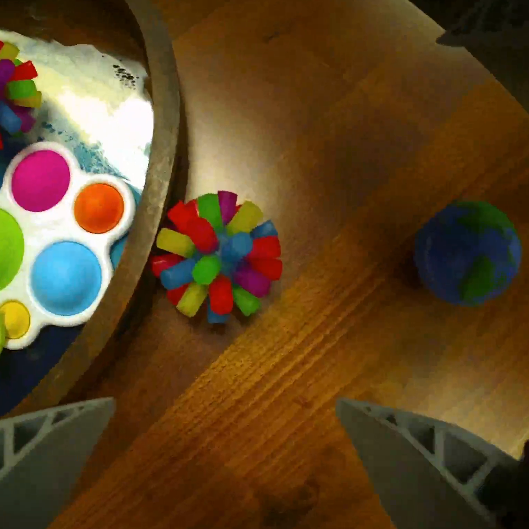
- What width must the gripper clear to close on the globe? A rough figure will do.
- I'd say 6 cm.
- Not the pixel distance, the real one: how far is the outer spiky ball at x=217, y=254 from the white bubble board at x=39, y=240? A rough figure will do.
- 12 cm or so.
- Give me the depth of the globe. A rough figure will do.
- Somewhere near 17 cm.
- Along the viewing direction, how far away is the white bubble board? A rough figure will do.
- The white bubble board sits about 21 cm away.
